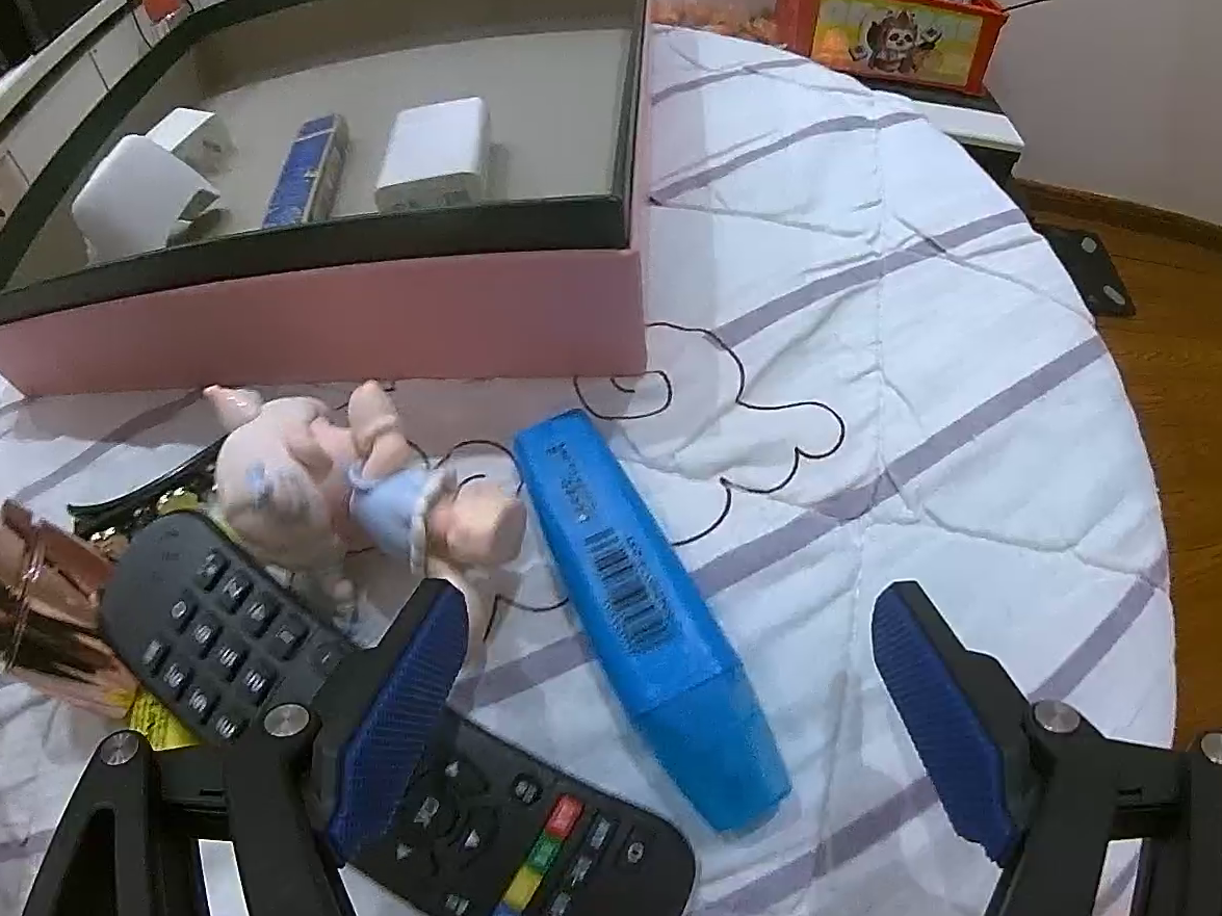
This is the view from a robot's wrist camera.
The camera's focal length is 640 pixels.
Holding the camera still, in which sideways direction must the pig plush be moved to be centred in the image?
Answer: Right.
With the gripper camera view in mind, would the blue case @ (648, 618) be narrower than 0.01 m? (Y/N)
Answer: N.
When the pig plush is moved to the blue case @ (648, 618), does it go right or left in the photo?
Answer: Right.
